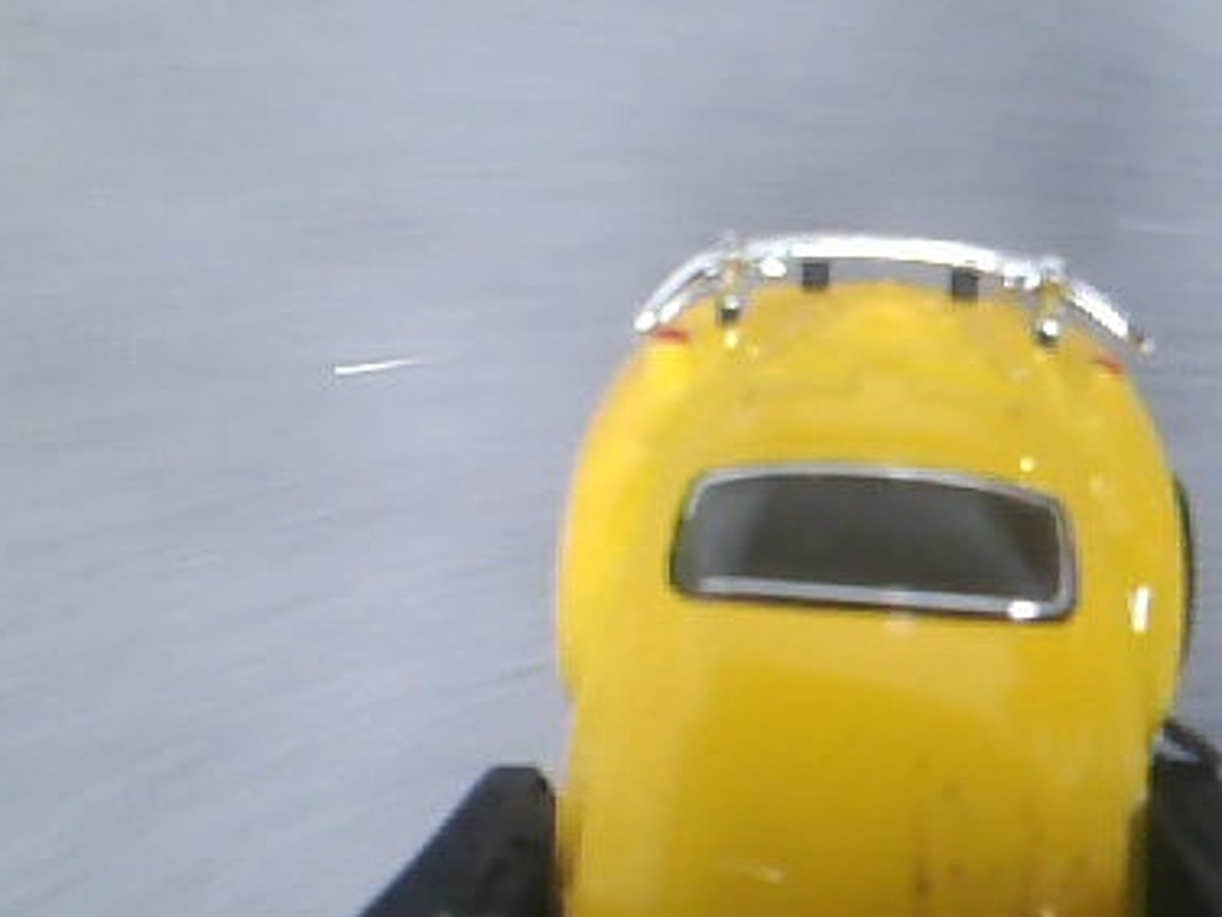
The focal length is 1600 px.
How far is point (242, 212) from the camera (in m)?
0.338
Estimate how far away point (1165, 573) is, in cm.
14.2
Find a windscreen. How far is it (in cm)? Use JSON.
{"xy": [807, 531], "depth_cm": 11.6}
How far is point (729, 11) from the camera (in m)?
0.313
